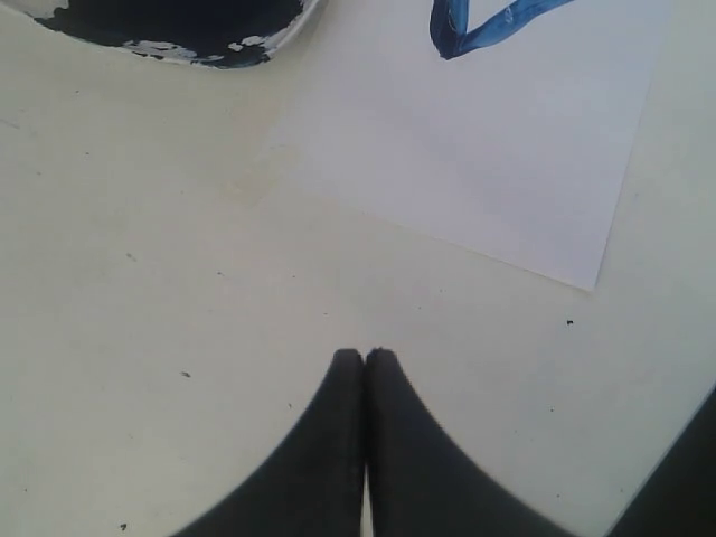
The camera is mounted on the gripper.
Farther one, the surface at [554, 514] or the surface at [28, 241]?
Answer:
the surface at [28, 241]
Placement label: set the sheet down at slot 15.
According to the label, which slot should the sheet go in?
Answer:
The sheet should go in slot 15.
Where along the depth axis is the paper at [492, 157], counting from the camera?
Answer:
13.1 in
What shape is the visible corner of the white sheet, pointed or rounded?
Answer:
Pointed
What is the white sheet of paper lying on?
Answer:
A pale, speckled surface
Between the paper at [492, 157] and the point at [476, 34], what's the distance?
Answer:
3.3 in
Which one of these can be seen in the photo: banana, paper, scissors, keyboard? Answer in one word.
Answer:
Paper
